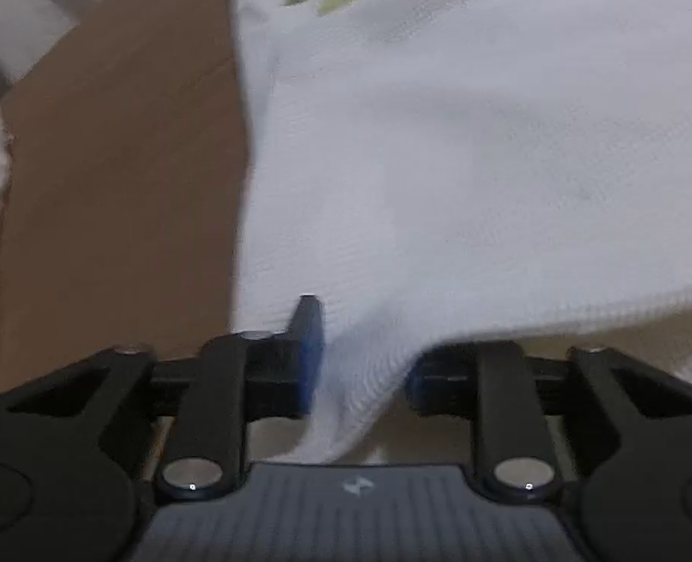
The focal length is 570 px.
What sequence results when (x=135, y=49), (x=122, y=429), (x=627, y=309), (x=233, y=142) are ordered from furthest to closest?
1. (x=135, y=49)
2. (x=233, y=142)
3. (x=627, y=309)
4. (x=122, y=429)

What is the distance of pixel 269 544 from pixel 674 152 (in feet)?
0.45

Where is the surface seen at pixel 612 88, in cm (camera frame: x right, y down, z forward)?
(8.2, -5.7, 15.2)

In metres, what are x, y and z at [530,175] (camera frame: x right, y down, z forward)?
(0.053, -0.030, 0.154)

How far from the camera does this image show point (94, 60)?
0.45 meters

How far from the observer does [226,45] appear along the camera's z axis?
31.3cm

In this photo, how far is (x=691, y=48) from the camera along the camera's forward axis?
143 millimetres

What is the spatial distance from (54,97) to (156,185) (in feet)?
0.93

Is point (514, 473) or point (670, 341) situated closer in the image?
point (514, 473)

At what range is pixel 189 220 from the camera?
0.24m

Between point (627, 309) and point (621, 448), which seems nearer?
point (621, 448)

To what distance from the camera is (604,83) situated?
0.506 ft

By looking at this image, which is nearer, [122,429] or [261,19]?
[122,429]

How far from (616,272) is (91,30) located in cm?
56.6

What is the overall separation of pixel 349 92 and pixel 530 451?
0.17m

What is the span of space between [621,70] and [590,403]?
4.69 inches

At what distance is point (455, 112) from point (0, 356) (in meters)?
0.31

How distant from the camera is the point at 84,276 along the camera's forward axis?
0.28 meters

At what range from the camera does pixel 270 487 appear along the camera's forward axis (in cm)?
6.7

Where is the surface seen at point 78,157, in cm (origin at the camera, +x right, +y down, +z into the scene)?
(-18.8, -8.2, 35.8)

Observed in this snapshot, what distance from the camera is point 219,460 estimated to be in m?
0.07

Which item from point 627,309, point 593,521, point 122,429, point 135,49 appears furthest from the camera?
point 135,49

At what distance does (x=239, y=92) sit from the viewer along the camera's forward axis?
0.900 feet
